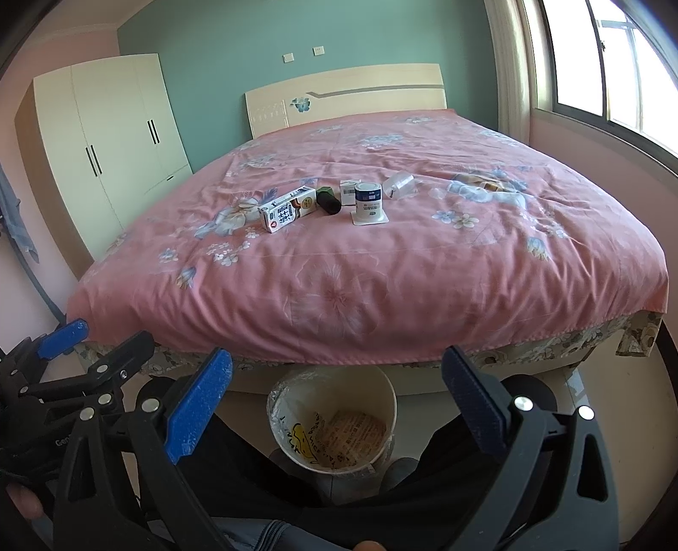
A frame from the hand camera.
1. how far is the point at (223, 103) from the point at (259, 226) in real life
Approximately 2.36 m.
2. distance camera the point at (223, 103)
It's about 1.97 m away.
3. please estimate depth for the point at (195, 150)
Roughly 2.29 m.
